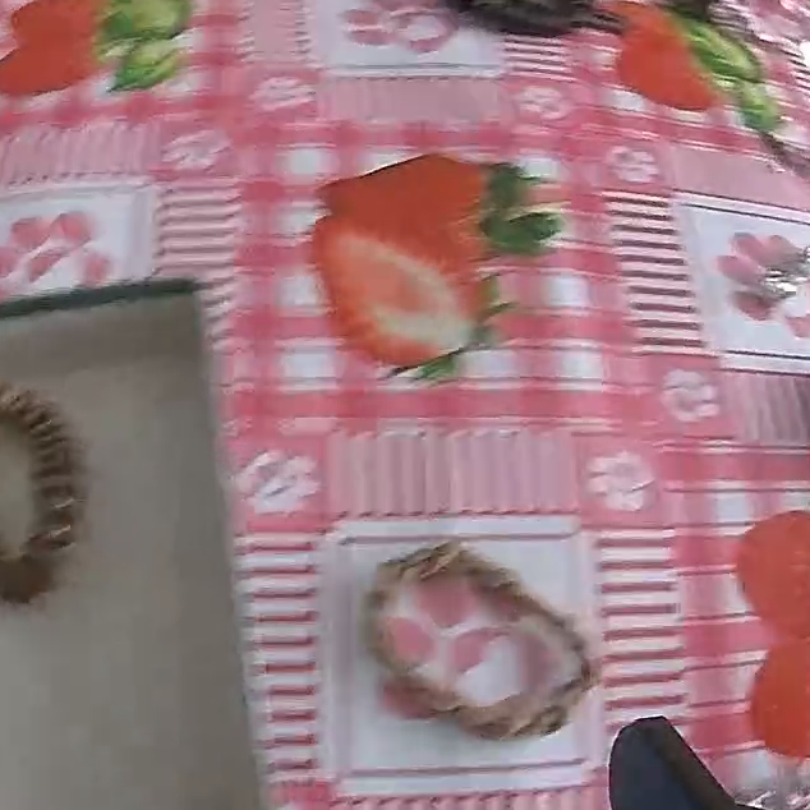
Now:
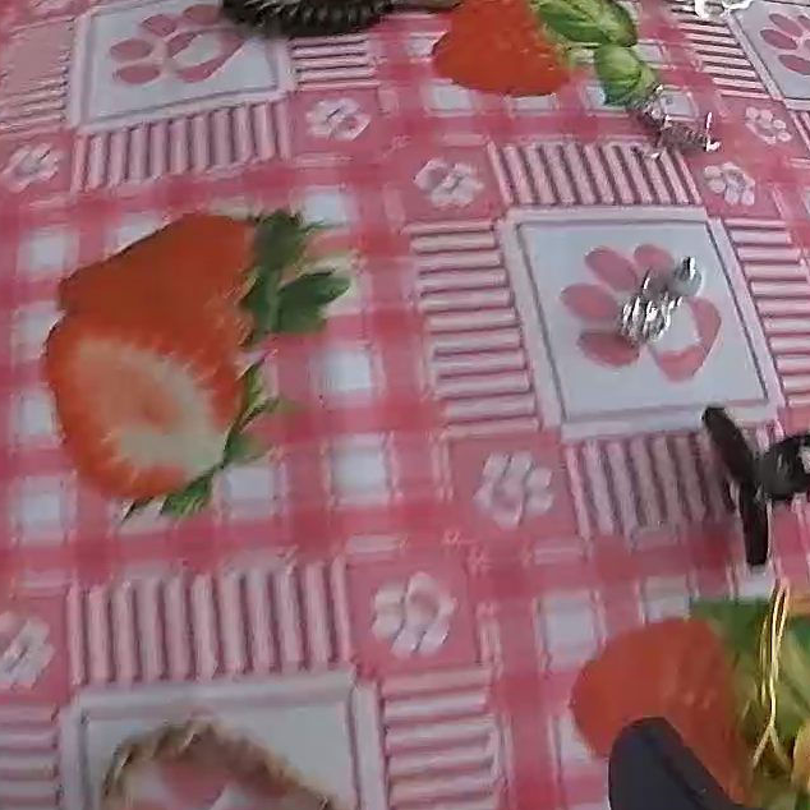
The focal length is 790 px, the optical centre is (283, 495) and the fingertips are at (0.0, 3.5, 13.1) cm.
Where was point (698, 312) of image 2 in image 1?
out of view
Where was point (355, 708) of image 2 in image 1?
[578, 548]
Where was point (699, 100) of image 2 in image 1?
out of view
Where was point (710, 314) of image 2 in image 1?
out of view
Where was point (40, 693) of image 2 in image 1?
[303, 519]
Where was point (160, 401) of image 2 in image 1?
[414, 291]
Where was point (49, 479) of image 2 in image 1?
[312, 342]
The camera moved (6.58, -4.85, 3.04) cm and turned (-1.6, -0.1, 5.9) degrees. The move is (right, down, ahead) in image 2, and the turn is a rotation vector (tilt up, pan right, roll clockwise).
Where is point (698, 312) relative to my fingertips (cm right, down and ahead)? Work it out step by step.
Same point in image 1: out of view, so can't triangulate
Depth ~ 20.0 cm
Right of the camera ~ 11.9 cm
Down from the camera ~ -5.2 cm
From the fingertips = (right, down, depth) - fingertips = (11.9, -5.2, 20.0) - (0.0, 3.5, 13.1) = (11.9, -8.7, 6.9) cm
Between the fingers? no
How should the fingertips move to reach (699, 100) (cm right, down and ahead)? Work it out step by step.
Same point in image 1: out of view, so can't triangulate
Depth ~ 22.4 cm
Right of the camera ~ 14.6 cm
Down from the camera ~ -13.9 cm
From the fingertips = (right, down, depth) - fingertips = (14.6, -13.9, 22.4) - (0.0, 3.5, 13.1) = (14.6, -17.4, 9.3) cm
Between the fingers? no
